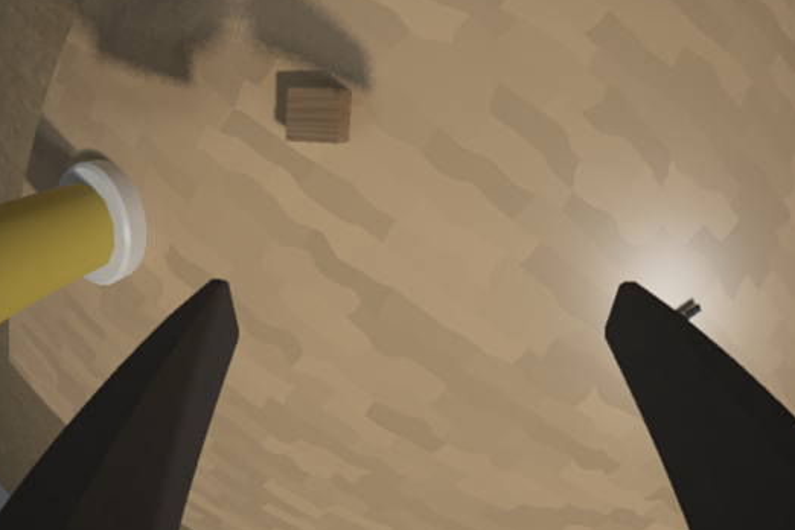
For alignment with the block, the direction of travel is left.
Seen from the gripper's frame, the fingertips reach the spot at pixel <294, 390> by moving 7.7 cm to the left, 15.8 cm down and 11.7 cm forward.
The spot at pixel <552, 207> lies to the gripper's right.
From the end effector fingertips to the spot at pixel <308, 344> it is 18.2 cm.
